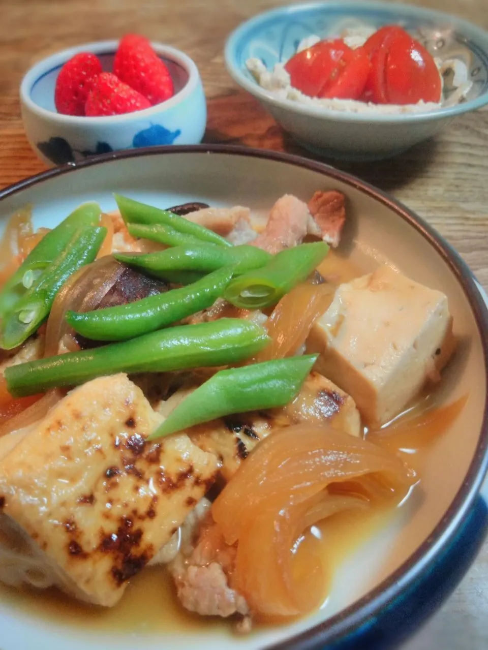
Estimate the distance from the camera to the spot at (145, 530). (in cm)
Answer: 19.4
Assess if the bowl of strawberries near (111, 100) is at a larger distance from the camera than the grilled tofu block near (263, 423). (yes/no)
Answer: Yes.
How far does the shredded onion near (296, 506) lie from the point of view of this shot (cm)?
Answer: 19.8
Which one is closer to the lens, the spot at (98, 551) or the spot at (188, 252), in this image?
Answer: spot at (98, 551)
